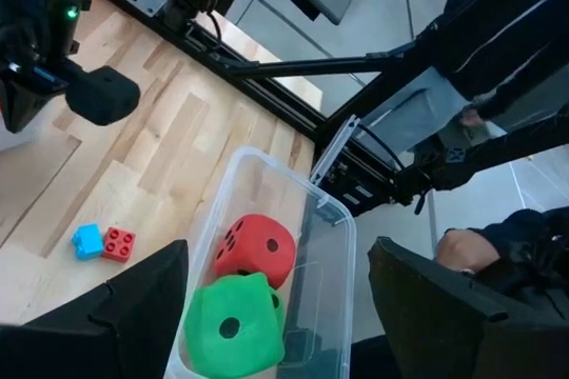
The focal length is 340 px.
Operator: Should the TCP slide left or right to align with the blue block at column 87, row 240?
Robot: Left.
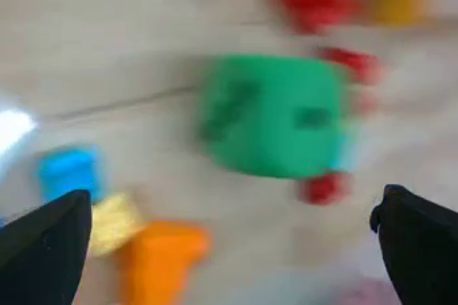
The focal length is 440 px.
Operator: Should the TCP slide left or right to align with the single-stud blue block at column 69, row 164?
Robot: Left.
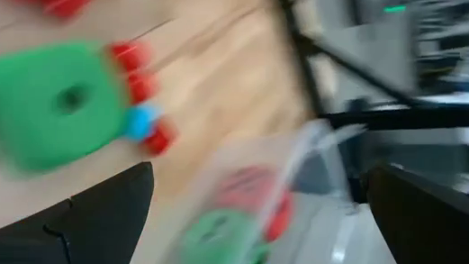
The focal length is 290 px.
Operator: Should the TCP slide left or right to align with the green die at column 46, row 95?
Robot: Left.
